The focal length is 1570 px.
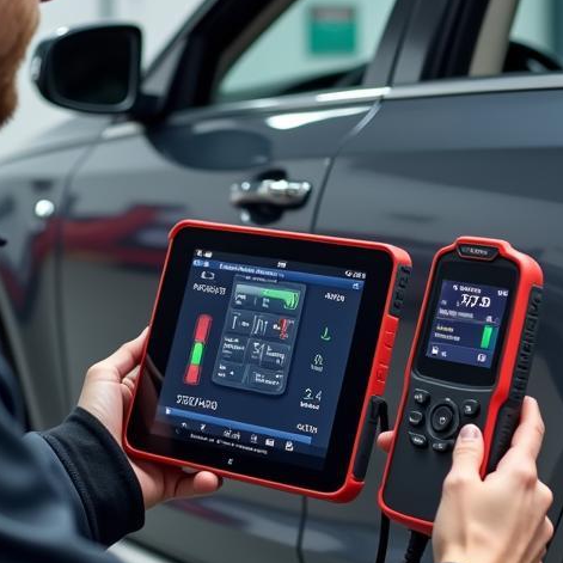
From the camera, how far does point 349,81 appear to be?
296 cm

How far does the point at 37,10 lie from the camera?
1014 mm

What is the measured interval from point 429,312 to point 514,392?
0.71ft

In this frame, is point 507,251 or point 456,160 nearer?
point 507,251

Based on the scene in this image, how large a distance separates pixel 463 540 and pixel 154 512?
1.71 metres

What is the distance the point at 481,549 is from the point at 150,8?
27.3 ft

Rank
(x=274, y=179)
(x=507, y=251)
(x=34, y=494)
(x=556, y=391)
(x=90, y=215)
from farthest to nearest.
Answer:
(x=90, y=215) > (x=274, y=179) > (x=556, y=391) > (x=507, y=251) > (x=34, y=494)

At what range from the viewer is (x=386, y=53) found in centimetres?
228

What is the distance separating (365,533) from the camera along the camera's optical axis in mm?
2021

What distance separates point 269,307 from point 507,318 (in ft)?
0.85

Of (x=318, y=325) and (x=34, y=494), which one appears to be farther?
(x=318, y=325)

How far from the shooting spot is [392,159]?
2056 mm

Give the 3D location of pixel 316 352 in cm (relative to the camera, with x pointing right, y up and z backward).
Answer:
(3, -6, -145)

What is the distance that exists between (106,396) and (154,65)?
1458 mm

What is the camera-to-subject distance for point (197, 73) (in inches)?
113

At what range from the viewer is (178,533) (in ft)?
8.50

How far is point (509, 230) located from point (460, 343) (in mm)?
416

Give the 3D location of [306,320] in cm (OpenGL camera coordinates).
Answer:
(2, -4, -147)

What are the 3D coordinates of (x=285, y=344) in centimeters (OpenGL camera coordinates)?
(0, -6, -148)

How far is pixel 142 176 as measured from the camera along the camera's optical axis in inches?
105

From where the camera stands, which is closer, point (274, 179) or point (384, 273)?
point (384, 273)

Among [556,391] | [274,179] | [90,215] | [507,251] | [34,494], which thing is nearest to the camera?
[34,494]

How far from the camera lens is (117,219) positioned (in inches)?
106
